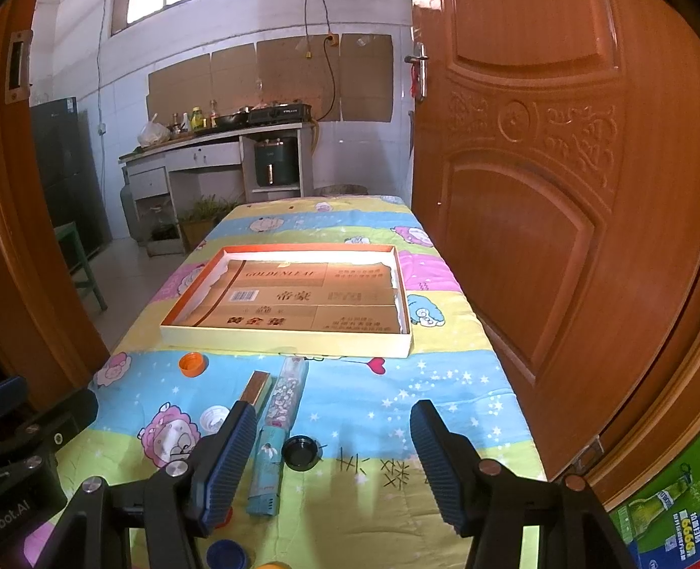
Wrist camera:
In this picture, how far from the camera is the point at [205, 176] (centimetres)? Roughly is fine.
187 cm
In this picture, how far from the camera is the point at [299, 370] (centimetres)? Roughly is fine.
30 cm
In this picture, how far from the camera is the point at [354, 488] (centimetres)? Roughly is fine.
20 cm
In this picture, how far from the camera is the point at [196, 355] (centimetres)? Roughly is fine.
32 cm
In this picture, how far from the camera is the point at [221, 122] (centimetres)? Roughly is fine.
154 cm
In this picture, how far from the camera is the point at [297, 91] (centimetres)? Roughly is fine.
178 cm
